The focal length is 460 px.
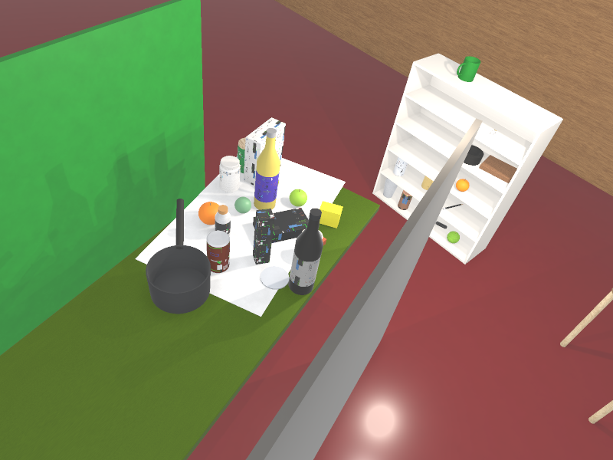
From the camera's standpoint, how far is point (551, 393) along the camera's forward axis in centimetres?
210.7

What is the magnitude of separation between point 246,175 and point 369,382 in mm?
1054

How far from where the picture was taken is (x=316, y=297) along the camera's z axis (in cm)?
230.7

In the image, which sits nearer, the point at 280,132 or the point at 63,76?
the point at 63,76

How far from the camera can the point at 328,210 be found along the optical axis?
154.8 centimetres

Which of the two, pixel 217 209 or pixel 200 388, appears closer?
pixel 200 388

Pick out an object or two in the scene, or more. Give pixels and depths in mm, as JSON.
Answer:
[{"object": "bottle", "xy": [306, 256], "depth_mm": 1247}, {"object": "ball", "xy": [243, 205], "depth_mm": 1534}, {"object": "coaster", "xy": [274, 277], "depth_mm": 1393}, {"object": "can", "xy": [218, 251], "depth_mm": 1308}]

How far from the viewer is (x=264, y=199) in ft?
5.118

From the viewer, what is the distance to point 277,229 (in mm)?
1489

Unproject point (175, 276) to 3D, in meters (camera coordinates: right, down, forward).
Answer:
(-0.380, 0.135, 1.348)

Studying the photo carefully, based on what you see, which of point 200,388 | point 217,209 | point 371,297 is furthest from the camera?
point 217,209

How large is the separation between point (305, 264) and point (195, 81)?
94.8 centimetres

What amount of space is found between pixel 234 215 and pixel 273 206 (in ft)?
0.456

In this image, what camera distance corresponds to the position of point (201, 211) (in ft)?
4.837

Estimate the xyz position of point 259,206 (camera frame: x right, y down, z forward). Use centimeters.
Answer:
(-16.1, -8.0, 158.8)

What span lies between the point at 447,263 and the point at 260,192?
1.452m

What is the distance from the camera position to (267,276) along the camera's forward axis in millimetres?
1394

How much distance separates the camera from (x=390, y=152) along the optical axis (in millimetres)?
2747
